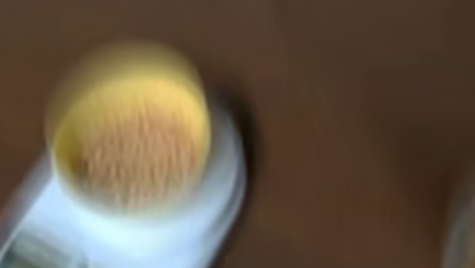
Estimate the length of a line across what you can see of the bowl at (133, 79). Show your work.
True span ≈ 12.3 cm
Opposite edges: (47, 140), (210, 120)
Span in pixels = sqrt((210 - 47)^2 + (140 - 120)^2) = 164 px
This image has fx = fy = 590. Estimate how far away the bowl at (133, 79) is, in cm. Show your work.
Distance = focal length * true span / span in pixels = 590 * 12.3 / 164 = 44.2 cm
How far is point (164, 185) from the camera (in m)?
0.443
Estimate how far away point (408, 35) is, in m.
0.566
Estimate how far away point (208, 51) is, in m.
0.584
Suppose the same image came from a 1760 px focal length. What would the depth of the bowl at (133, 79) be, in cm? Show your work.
Distance = focal length * true span / span in pixels = 1760 * 12.3 / 164 = 132.0 cm
